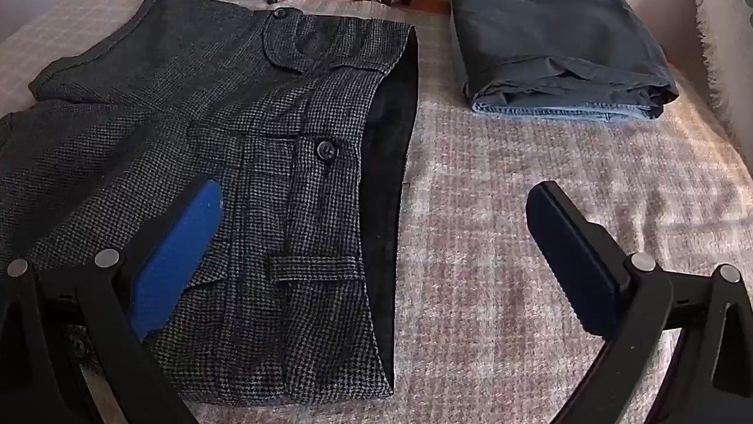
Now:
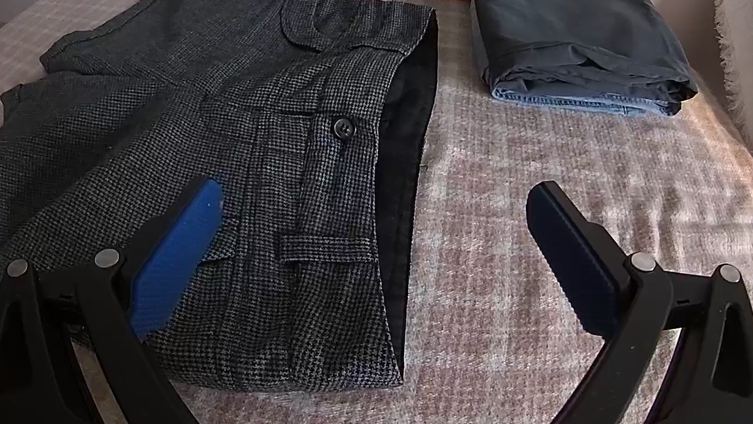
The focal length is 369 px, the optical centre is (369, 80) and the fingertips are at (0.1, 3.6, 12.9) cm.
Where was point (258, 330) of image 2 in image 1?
[252, 348]
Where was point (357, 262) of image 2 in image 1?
[344, 280]
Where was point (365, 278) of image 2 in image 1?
[352, 295]
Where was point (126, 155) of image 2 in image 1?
[118, 184]
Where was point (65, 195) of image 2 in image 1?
[62, 225]
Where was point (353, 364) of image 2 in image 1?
[343, 377]
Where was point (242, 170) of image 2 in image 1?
[230, 195]
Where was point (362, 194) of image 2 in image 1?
[347, 213]
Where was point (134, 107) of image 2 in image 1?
[123, 135]
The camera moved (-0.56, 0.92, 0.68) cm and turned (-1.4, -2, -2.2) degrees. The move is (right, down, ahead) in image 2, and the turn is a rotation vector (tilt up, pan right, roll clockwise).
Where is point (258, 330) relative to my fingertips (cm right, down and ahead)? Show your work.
Same point in image 1: (252, 348)
Lens distortion: too large to triangulate
Depth ≈ 14.9 cm
Right of the camera ≈ -5.7 cm
Down from the camera ≈ 12.6 cm
Offset = (right, down, depth) - fingertips = (-5.7, 12.6, 14.9) - (0.1, 3.6, 12.9) = (-5.8, 9.0, 2.0) cm
Between the fingers? no
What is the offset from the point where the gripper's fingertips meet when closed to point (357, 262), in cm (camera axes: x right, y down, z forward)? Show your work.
Same point in image 1: (344, 280)
Lens distortion: too large to triangulate
Depth ≈ 19.5 cm
Right of the camera ≈ -0.7 cm
Down from the camera ≈ 10.6 cm
Offset = (right, down, depth) - fingertips = (-0.7, 10.6, 19.5) - (0.1, 3.6, 12.9) = (-0.8, 7.0, 6.6) cm
Between the fingers? no
